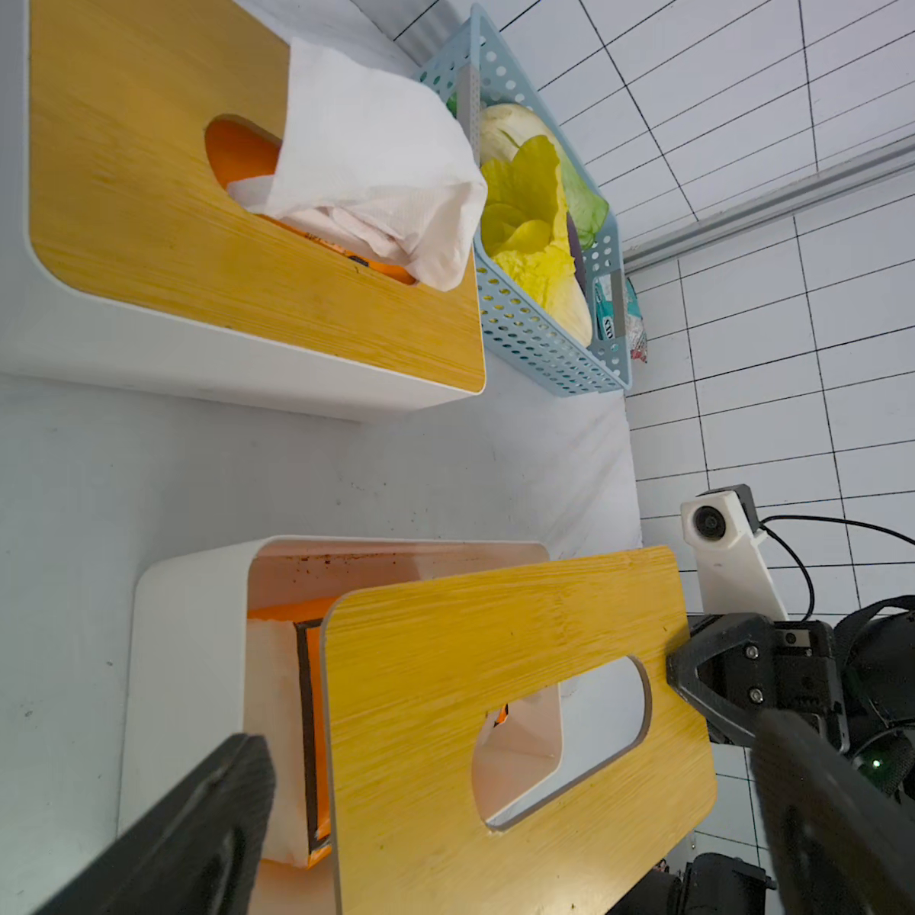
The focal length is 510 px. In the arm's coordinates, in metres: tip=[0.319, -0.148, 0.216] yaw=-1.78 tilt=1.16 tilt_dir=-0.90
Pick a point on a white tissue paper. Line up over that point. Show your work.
White tissue paper: pixel (378, 182)
Going straight down, the gripper lands at: (66, 694)
Gap right in the picture ~ 0.013 m
Gap up in the picture ~ 0.165 m
Picture right, in the arm's axes = (cos(yaw), sin(yaw)) = (cos(-1.78), sin(-1.78)) = (-0.208, -0.978)
Picture up, in the arm's axes = (-sin(yaw), cos(yaw)) = (0.978, -0.208)
Move = gap right * picture right + gap up * picture up = 0.013 * (-0.208, -0.978) + 0.165 * (0.978, -0.208) = (0.159, -0.047) m
New position = tip + move = (0.319, -0.148) + (0.159, -0.047) = (0.478, -0.195) m
Length of the move = sqrt(0.159**2 + (-0.047)**2) = 0.166 m
Lined up already (within 0.02 m)? 0.166 >= 0.02, so no
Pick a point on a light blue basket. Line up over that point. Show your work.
Light blue basket: pixel (566, 367)
Going straight down, the gripper lands at: (66, 694)
Gap right in the picture ~ 0.340 m
Gap up in the picture ~ 0.261 m
Picture right, in the arm's axes = (cos(yaw), sin(yaw)) = (cos(-1.78), sin(-1.78)) = (-0.208, -0.978)
Picture up, in the arm's axes = (-sin(yaw), cos(yaw)) = (0.978, -0.208)
Move = gap right * picture right + gap up * picture up = 0.340 * (-0.208, -0.978) + 0.261 * (0.978, -0.208) = (0.185, -0.387) m
New position = tip + move = (0.319, -0.148) + (0.185, -0.387) = (0.504, -0.535) m
Length of the move = sqrt(0.185**2 + (-0.387)**2) = 0.429 m
Lined up already (within 0.02 m)? 0.429 >= 0.02, so no
